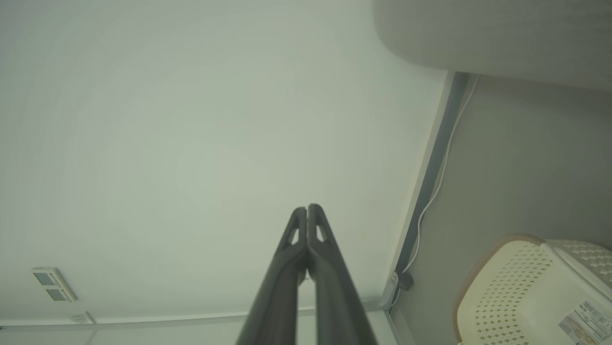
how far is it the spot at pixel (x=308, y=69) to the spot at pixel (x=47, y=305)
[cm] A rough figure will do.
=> about 125 cm
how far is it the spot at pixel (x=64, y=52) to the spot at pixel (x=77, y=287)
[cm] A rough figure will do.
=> about 78 cm
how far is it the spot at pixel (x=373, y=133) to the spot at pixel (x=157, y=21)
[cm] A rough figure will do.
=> about 57 cm
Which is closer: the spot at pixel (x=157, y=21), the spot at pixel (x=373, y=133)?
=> the spot at pixel (x=157, y=21)
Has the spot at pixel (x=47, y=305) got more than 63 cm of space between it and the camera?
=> yes
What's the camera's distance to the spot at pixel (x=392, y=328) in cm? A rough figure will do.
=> about 96 cm
